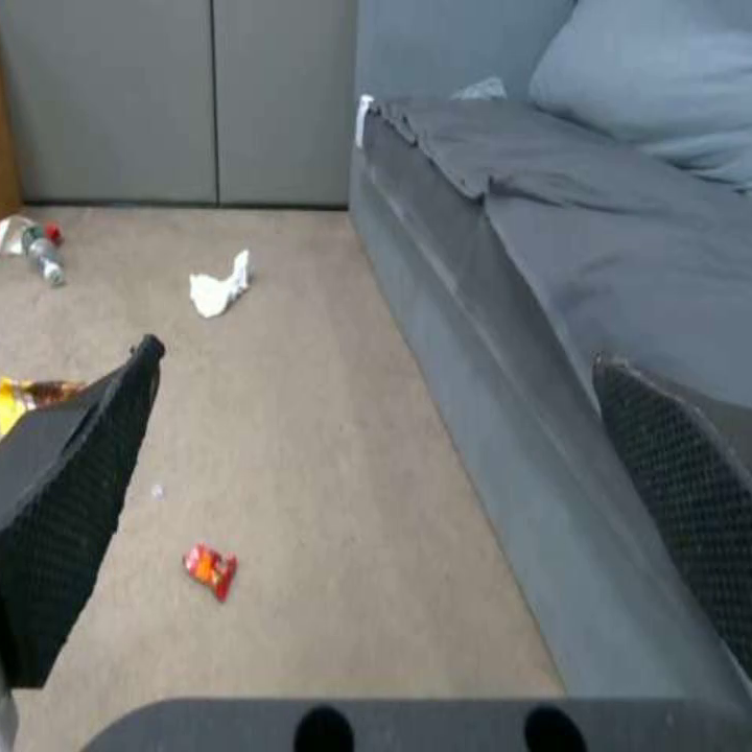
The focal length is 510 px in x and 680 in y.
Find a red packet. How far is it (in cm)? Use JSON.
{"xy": [210, 568], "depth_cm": 56.0}
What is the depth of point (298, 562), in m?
0.59
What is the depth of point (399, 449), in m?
0.76
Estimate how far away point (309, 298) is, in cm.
111.5
